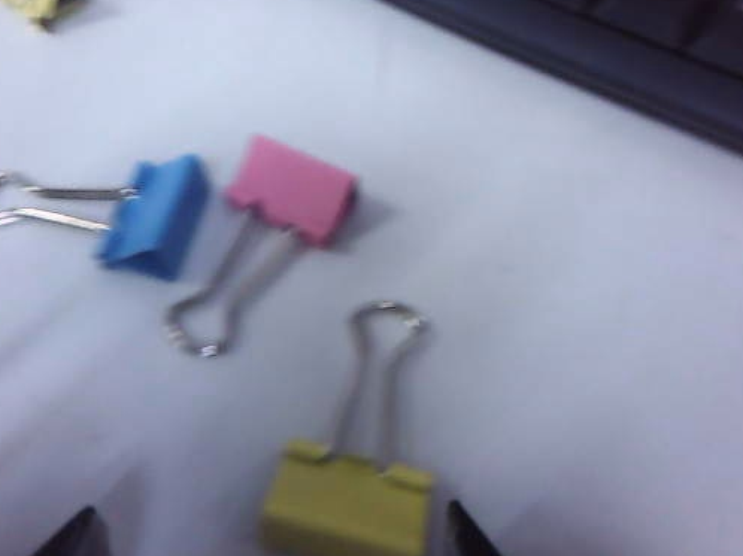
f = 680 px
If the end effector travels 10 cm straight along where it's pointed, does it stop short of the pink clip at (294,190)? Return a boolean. False
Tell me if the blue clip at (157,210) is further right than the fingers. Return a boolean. False
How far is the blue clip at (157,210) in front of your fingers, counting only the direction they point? 0.059 m.
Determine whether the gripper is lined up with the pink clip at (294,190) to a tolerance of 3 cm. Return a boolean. True
